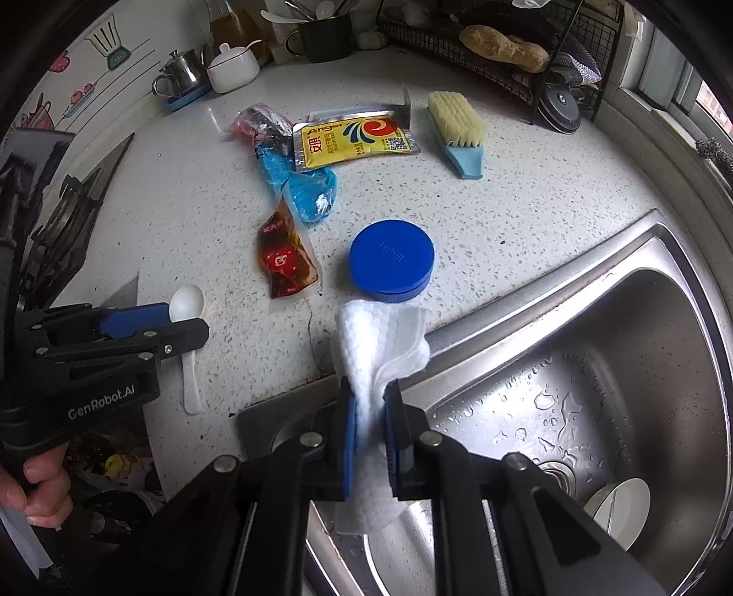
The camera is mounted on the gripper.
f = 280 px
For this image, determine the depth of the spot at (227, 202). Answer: roughly 7.6 inches
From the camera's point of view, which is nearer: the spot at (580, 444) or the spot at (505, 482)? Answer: the spot at (505, 482)
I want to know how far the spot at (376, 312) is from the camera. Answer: roughly 4.3 inches
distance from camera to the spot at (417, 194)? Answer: roughly 6.8 inches
